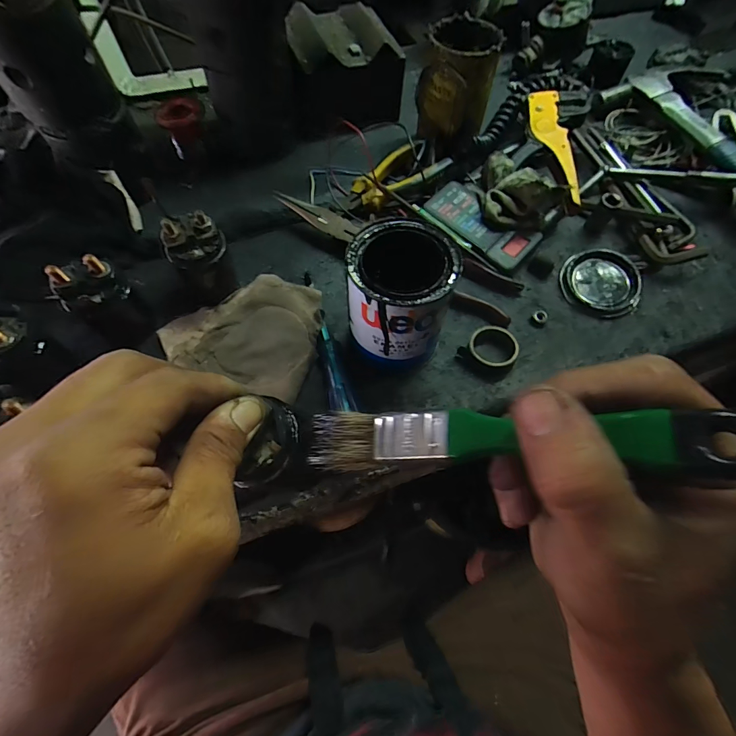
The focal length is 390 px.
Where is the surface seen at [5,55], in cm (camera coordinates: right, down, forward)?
(-27.0, -23.2, 28.7)

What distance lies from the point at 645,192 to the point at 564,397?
0.455 metres

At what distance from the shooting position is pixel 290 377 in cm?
33.0

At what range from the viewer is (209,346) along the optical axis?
1.161ft

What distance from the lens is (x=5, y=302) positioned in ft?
1.193

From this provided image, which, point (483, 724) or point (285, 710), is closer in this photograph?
point (483, 724)

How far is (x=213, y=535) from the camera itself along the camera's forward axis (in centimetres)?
13.1

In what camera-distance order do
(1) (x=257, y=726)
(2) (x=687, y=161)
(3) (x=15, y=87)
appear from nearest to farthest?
(3) (x=15, y=87) → (1) (x=257, y=726) → (2) (x=687, y=161)

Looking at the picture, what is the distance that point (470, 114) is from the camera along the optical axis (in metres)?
0.418

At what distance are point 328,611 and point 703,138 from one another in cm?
106.7

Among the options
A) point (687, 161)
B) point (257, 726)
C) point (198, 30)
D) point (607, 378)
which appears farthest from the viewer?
point (687, 161)

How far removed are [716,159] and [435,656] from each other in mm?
654

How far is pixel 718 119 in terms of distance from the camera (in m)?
0.460

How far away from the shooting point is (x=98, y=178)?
0.376 meters

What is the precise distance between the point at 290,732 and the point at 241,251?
501 millimetres

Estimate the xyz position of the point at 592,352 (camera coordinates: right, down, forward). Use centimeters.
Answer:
(20.9, -1.5, 36.0)

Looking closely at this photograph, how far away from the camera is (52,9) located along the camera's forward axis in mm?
281

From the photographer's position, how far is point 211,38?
35.8 centimetres

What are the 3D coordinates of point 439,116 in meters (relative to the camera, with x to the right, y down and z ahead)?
(0.079, -0.281, 0.430)

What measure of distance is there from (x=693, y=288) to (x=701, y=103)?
284 millimetres

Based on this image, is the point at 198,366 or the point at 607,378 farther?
the point at 198,366

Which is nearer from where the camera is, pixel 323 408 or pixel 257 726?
pixel 323 408

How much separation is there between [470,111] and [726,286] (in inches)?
12.70
